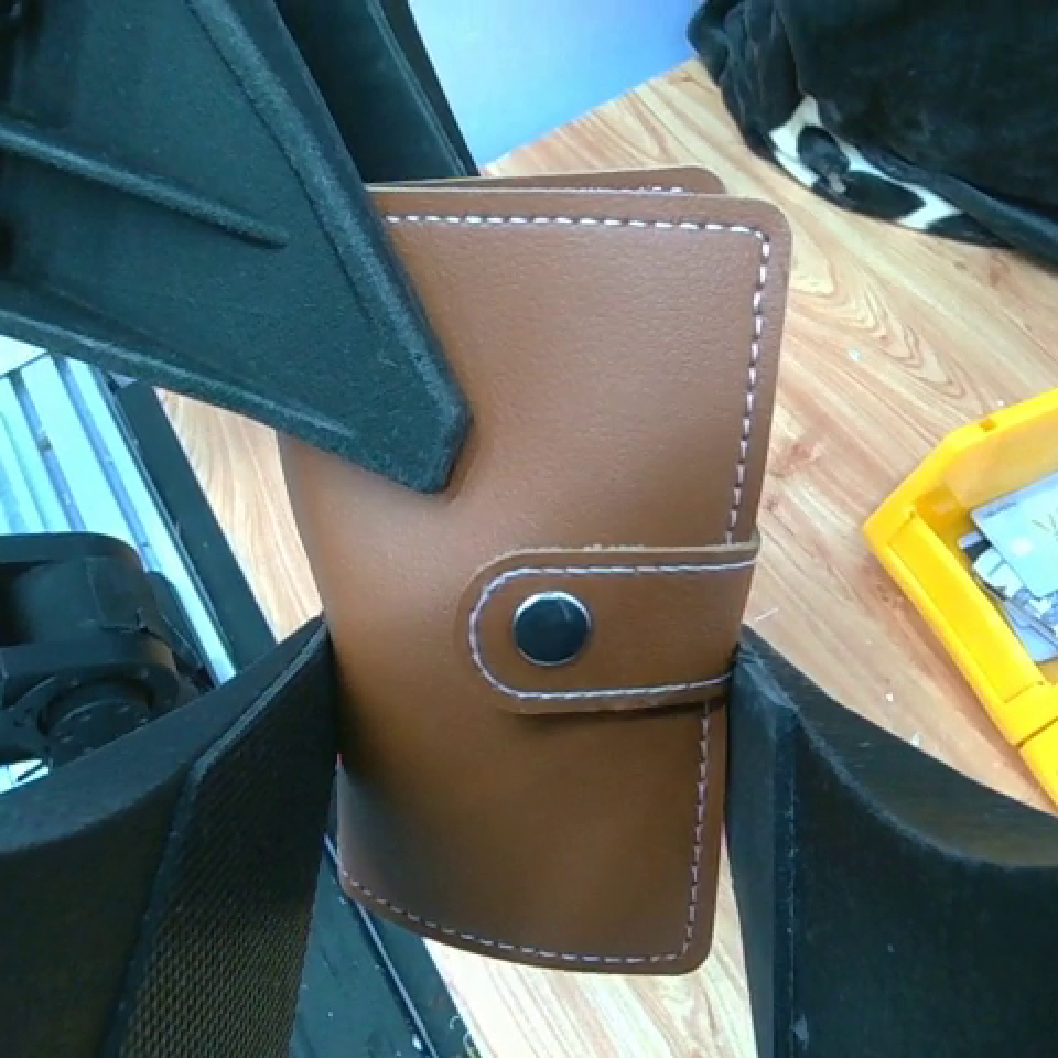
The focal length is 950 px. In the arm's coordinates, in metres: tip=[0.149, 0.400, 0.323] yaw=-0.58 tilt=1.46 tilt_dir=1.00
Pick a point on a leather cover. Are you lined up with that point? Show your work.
Leather cover: at (532, 776)
Where the gripper would land, going straight down: (535, 647)
Gap right in the image: about 0.001 m
Gap up in the image: about -0.023 m
Image right, in the arm's axes = (cos(yaw), sin(yaw)) = (cos(-0.58), sin(-0.58)) = (0.836, -0.548)
Image up, in the arm's axes = (-sin(yaw), cos(yaw)) = (0.548, 0.836)
Move = gap right * image right + gap up * image up = 0.001 * (0.836, -0.548) + (-0.023) * (0.548, 0.836) = (-0.012, -0.020) m
New position = tip + move = (0.149, 0.400) + (-0.012, -0.020) = (0.137, 0.380) m
Length of the move = sqrt((-0.012)^2 + (-0.020)^2) = 0.023 m
Lined up (within 0.02 m)? 0.023 >= 0.02, so no
